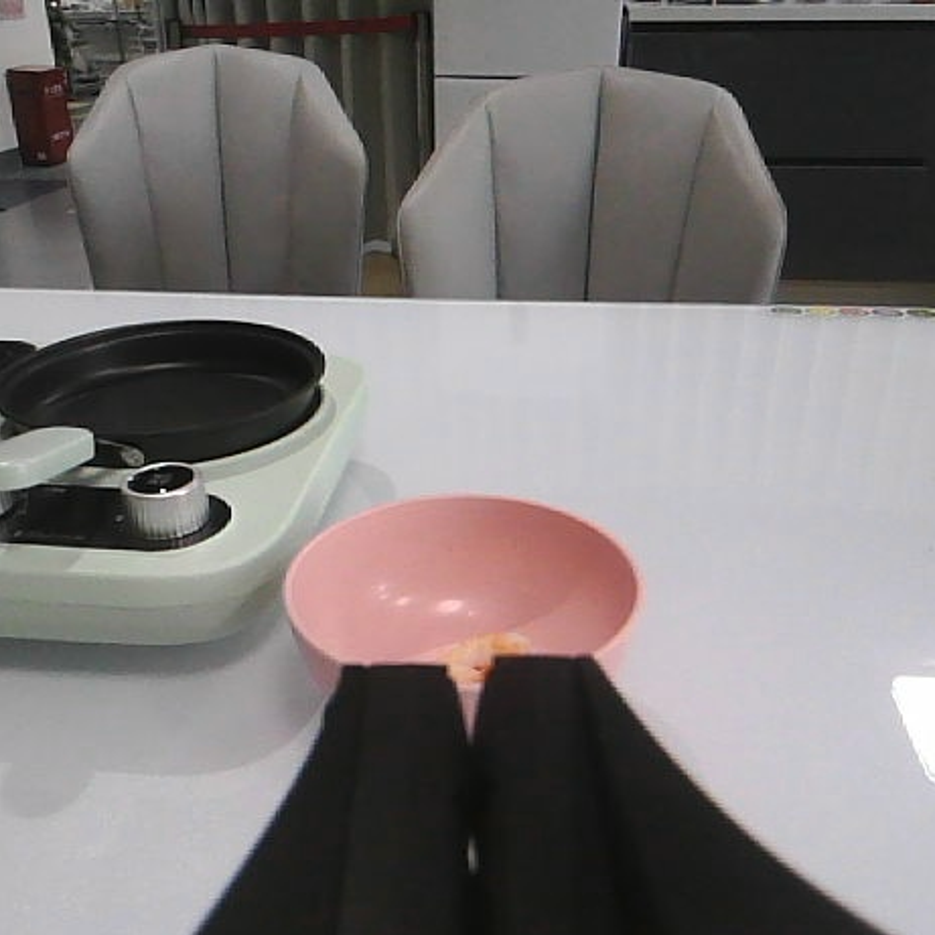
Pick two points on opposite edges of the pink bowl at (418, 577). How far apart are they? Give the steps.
Actual span: about 13.1 cm
Edges: (284, 597), (637, 576)
Span in the image = sqrt((637 - 284)^2 + (597 - 576)^2) = 354 px
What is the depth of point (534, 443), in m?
0.624
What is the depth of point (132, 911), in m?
0.311
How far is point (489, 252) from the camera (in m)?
1.311
